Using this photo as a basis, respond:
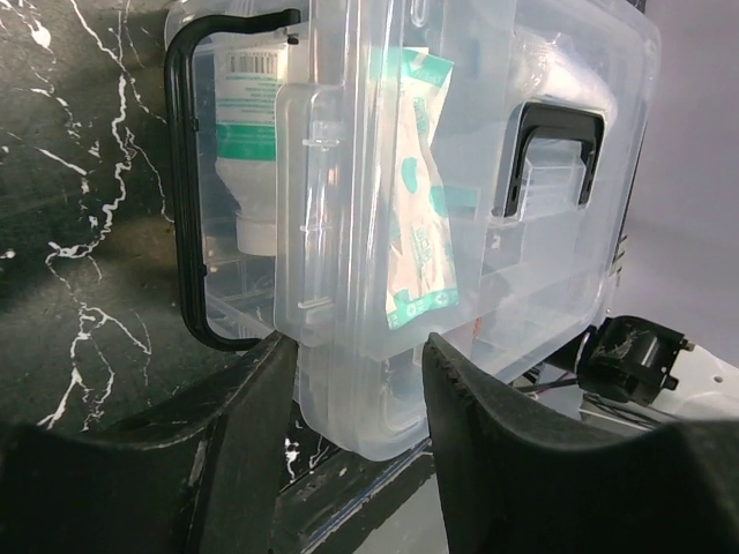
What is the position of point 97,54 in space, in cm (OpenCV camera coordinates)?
(-10.4, -8.9, 17.6)

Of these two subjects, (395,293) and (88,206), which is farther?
(88,206)

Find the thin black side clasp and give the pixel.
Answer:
(179, 173)

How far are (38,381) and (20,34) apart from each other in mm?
135

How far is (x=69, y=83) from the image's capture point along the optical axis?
172mm

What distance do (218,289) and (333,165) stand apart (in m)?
0.136

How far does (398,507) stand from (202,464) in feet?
1.386

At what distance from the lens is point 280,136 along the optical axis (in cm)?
11.3

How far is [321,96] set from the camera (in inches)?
4.22

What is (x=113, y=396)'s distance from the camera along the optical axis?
0.707ft

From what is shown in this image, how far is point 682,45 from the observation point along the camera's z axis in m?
0.569

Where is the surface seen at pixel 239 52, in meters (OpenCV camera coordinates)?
(-0.045, -0.084, 0.166)

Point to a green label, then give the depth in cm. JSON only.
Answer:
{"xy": [248, 128], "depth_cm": 17.2}

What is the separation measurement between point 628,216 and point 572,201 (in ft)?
1.949

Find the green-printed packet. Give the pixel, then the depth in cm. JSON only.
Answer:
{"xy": [418, 208], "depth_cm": 13.1}

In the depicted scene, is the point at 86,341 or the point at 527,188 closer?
the point at 527,188

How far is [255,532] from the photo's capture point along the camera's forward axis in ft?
0.320

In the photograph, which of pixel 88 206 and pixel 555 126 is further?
pixel 88 206

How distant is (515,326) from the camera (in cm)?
20.7

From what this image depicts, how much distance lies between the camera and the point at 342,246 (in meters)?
0.120
